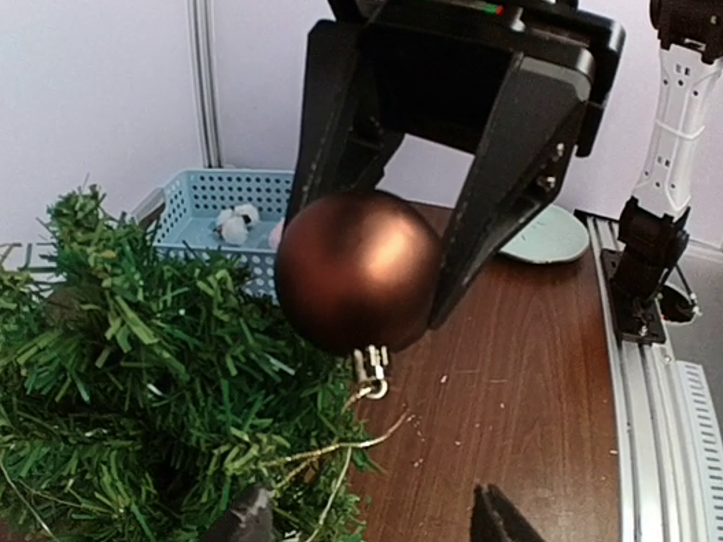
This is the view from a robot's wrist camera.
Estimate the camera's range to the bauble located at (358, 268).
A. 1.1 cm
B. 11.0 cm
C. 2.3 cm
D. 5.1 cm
B. 11.0 cm

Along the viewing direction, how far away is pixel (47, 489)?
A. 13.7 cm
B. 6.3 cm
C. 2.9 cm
A. 13.7 cm

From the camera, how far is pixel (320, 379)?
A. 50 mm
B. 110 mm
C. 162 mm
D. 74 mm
C. 162 mm

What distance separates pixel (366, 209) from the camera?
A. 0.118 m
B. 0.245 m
A. 0.118 m

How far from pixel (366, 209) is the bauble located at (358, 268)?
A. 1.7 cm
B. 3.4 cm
A. 1.7 cm

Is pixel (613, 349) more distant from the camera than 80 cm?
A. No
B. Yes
A. No

